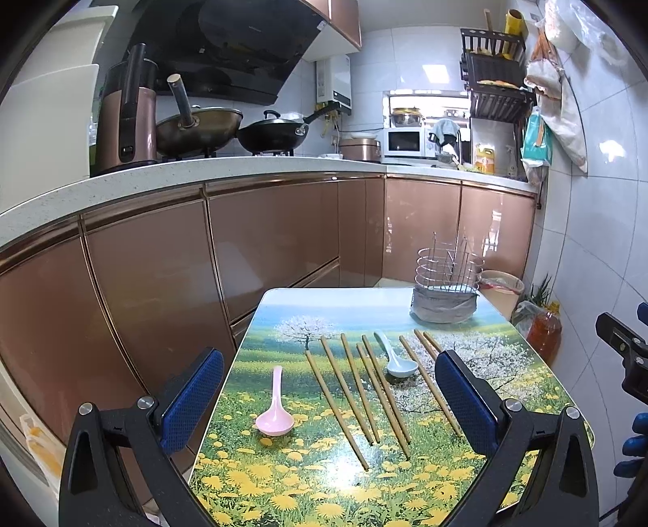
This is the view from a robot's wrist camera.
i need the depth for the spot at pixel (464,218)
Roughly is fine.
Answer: Roughly 121 centimeters.
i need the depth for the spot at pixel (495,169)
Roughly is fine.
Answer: Roughly 137 centimeters.
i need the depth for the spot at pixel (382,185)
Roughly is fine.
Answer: Roughly 134 centimeters.
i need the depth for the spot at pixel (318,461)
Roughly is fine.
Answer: Roughly 24 centimeters.
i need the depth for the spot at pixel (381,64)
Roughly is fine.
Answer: Roughly 147 centimeters.
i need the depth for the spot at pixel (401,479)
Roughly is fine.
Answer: Roughly 21 centimeters.
